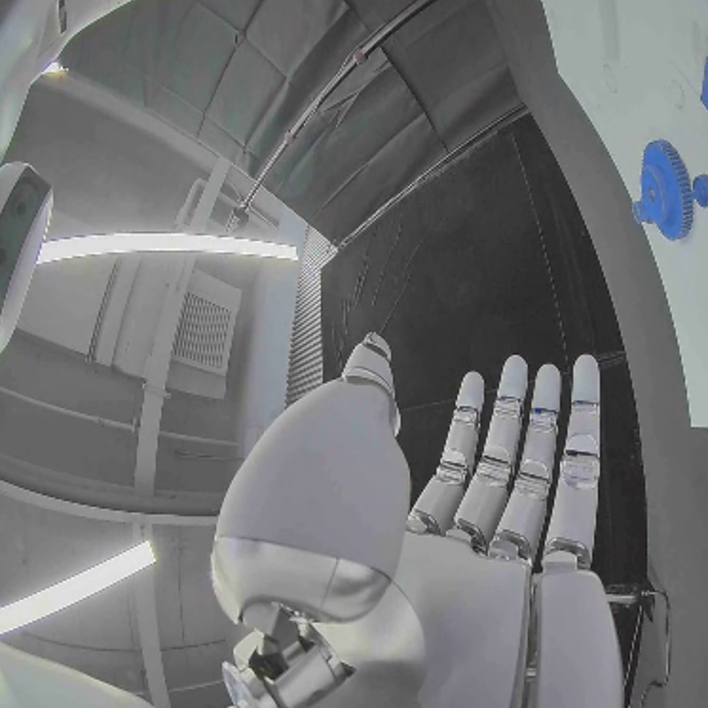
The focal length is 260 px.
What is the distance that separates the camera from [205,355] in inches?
74.69

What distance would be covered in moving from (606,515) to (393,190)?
4.248 feet

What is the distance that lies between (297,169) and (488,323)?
100.5cm

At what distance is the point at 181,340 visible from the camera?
179.2 cm

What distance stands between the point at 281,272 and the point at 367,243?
1029 mm

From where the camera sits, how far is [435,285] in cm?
91.2

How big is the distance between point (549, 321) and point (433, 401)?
1.396 ft

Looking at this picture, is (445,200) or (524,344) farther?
(445,200)

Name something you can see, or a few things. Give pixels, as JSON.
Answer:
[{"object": "board", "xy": [691, 306]}, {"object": "gear", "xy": [661, 188]}]

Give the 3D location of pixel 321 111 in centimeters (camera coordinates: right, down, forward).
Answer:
(-15.5, -78.9, 90.5)

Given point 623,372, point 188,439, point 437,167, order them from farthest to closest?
point 188,439
point 437,167
point 623,372

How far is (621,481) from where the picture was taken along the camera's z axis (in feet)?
1.283

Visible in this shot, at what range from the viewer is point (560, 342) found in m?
0.575

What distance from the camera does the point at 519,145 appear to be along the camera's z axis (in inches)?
28.98

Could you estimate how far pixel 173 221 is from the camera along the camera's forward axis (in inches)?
71.40

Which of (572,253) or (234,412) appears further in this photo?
(234,412)

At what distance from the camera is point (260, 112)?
36.24 inches

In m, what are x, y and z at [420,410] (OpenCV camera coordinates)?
(0.228, 0.157, 0.872)
